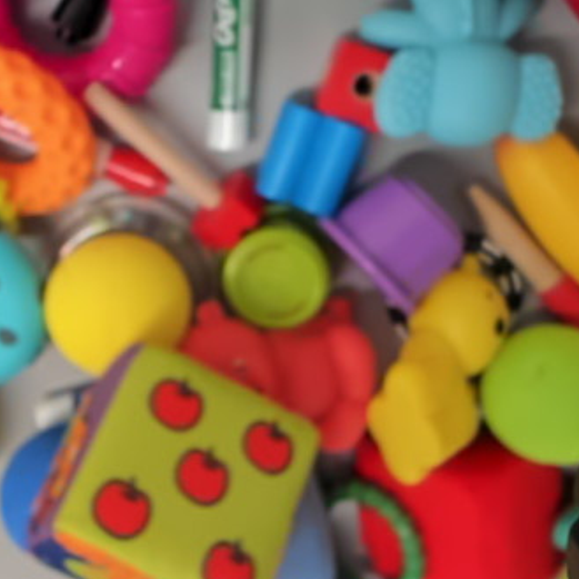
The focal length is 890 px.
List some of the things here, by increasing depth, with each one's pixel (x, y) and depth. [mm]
- yellow ball: [115, 293], 361 mm
- purple plastic cup: [393, 229], 362 mm
- blue plastic cylinder: [312, 157], 370 mm

